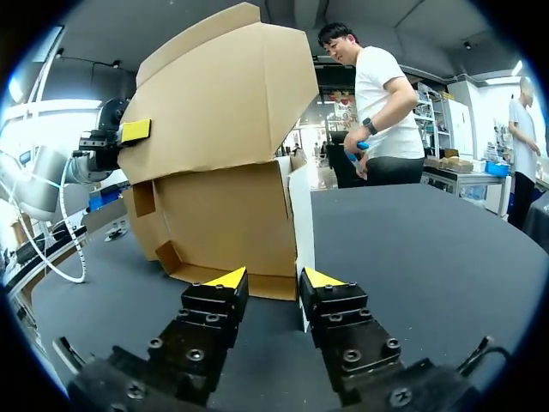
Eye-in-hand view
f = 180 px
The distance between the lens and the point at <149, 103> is 14.8 cm.
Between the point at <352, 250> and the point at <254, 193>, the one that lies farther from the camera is the point at <352, 250>.
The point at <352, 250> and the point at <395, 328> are 14.0 cm apart.
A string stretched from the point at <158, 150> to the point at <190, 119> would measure 5.2 cm.
